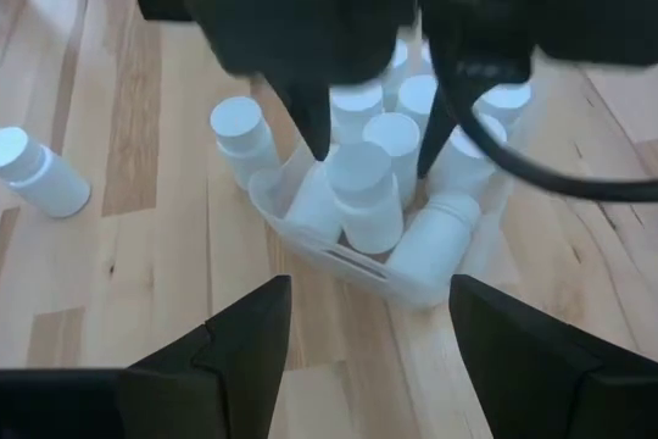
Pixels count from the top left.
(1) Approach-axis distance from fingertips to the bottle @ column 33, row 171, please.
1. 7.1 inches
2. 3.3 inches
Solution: 1
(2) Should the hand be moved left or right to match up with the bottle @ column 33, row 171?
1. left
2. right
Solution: 1
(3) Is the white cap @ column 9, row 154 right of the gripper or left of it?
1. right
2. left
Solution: 2
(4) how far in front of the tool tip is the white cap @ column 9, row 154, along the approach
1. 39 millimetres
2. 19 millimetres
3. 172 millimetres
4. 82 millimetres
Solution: 3
